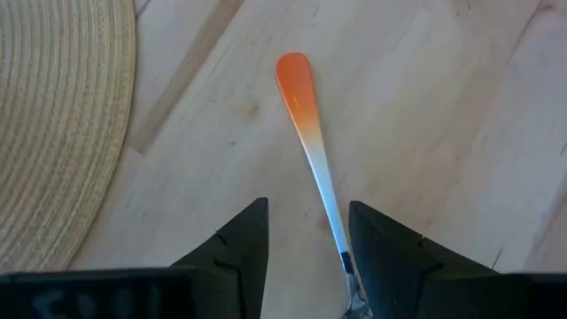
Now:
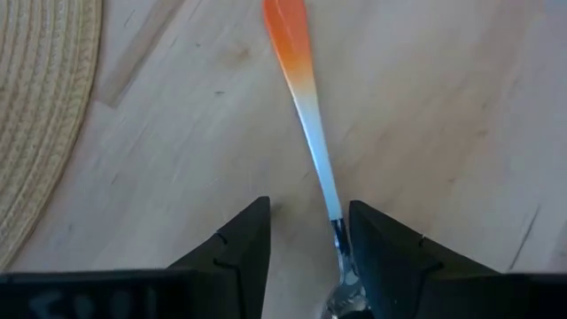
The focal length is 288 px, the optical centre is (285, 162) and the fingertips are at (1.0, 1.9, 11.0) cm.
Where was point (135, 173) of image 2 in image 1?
[161, 209]
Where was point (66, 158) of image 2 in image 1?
[103, 196]
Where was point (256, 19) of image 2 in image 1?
[268, 77]
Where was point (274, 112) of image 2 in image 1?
[281, 158]
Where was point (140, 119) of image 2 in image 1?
[165, 164]
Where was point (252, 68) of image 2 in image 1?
[261, 122]
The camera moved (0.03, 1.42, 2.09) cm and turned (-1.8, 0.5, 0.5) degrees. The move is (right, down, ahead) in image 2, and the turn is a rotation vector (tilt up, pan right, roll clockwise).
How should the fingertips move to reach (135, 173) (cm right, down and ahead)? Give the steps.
Match in image 1: (161, 209)
Lens distortion: small
Without the rotation = (161, 209) rotated by (1.8, -0.5, -0.5) degrees = (159, 201)
Disparity in y = 201 − 173 = 28 px
Pixels from centre = 201 − 162 = 39 px
Depth = (focal length × move down − pixels from centre × move ahead) / disparity = (288 × 1.42 − 39 × 2.09) / 28 = (408.96 − 81.51) / 28 = 327.45 / 28 = 11.7 cm
Right of the camera = (x − centre x) × depth / focal length = (135 − 285) × 11.7 / 288 = -6.1 cm
Down from the camera = (y − centre y) × depth / focal length = (173 − 162) × 11.7 / 288 = 0.4 cm
From the fingertips = (right, down, depth) − fingertips = (-6.1, 0.4, 11.7) − (1.0, 1.9, 11.0) = (-7.1, -1.5, 0.7) cm
Would closing now pinch that exact spot? no
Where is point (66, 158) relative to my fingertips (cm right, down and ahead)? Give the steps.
Match in image 1: (103, 196)
Lens distortion: small
Without the rotation = (103, 196) rotated by (1.8, -0.5, -0.5) degrees = (100, 189)
Disparity in x = 100 − 66 = 34 px
Pixels from centre = 100 − 285 = -185 px
Depth = (focal length × move right − pixels from centre × move ahead) / disparity = (288 × 0.03 − (-185) × 2.09) / 34 = (8.64 − (-386.65)) / 34 = 395.29 / 34 = 11.6 cm
Right of the camera ≈ -9.0 cm
Down from the camera ≈ -0.2 cm
From the fingertips = (right, down, depth) − fingertips = (-9.0, -0.2, 11.6) − (1.0, 1.9, 11.0) = (-10.0, -2.1, 0.6) cm
Would closing now pinch that exact spot? no
